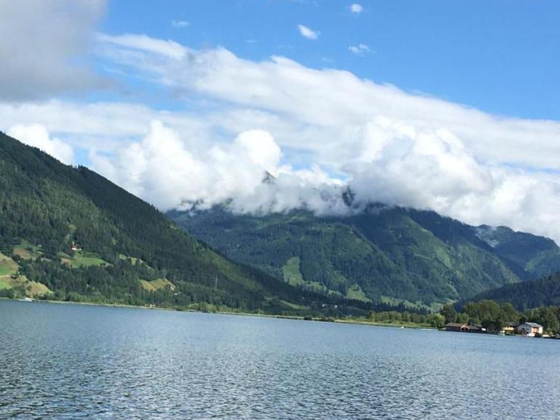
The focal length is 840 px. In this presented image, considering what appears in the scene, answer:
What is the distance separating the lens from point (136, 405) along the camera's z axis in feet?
191

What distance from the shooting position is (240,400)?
2632 inches

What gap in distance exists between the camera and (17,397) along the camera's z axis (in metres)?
58.1

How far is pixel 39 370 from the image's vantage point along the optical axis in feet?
256

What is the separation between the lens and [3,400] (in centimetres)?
5636

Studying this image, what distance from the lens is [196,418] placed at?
5437 cm

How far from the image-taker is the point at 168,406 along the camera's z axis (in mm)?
59201

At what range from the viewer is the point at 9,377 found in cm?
6986
